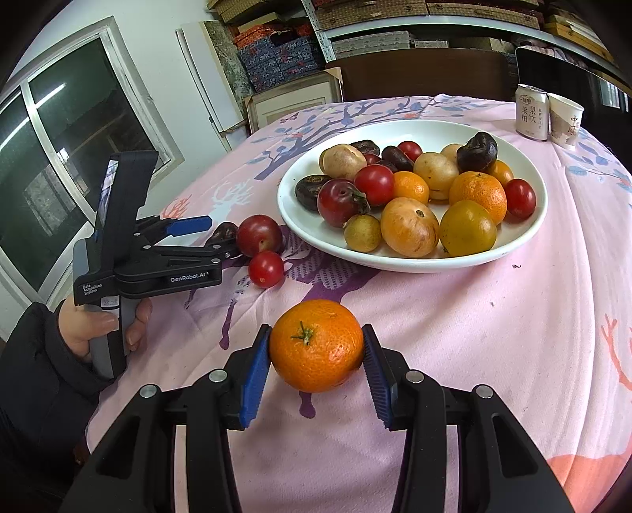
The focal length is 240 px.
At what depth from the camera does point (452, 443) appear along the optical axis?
8.3 cm

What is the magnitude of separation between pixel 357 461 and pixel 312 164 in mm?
279

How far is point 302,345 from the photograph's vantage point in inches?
3.93

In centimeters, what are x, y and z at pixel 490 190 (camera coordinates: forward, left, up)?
(12.8, -11.7, 5.3)

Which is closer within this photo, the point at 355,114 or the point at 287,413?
the point at 287,413

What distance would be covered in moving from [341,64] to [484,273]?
1.271m

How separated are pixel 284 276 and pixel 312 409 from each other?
108mm

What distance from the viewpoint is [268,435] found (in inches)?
4.54

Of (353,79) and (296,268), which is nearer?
(296,268)

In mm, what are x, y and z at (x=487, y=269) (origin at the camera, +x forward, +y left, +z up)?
(139, -117, 0)

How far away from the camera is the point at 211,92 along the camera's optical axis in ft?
3.513

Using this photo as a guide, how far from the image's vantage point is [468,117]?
1.045 feet

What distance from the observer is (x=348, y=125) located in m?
0.407

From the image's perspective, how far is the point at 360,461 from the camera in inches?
3.65

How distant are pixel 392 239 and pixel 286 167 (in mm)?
257

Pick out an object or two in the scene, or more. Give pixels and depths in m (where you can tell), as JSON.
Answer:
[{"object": "paper cup", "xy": [565, 120]}, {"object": "white plate", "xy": [525, 233], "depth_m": 0.109}, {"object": "window", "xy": [51, 158]}, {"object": "mandarin", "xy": [316, 345], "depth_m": 0.099}, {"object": "drink can", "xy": [531, 113]}]

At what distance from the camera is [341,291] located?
0.561 ft

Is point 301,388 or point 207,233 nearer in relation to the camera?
point 301,388
